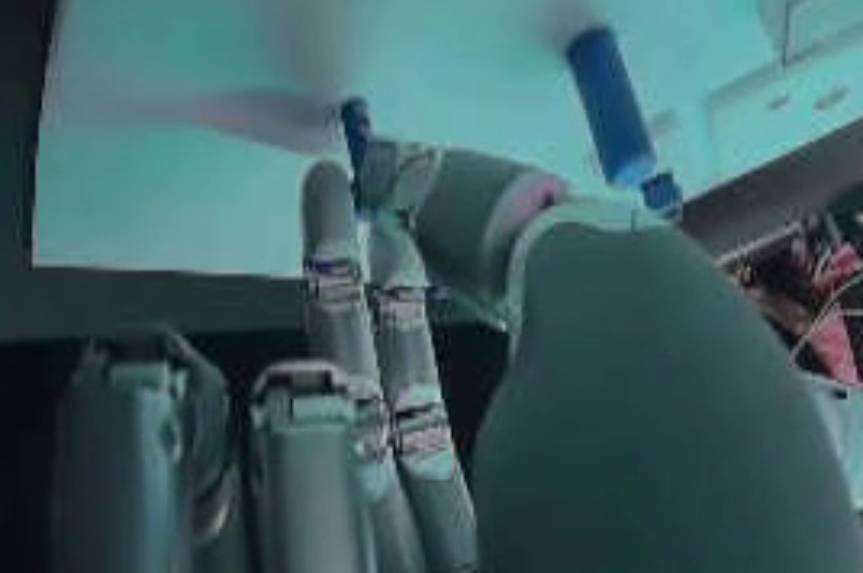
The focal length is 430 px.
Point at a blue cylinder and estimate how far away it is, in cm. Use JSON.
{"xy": [623, 143], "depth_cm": 11.4}
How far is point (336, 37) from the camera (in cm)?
10.2
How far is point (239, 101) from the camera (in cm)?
10.7
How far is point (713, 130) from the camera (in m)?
0.22
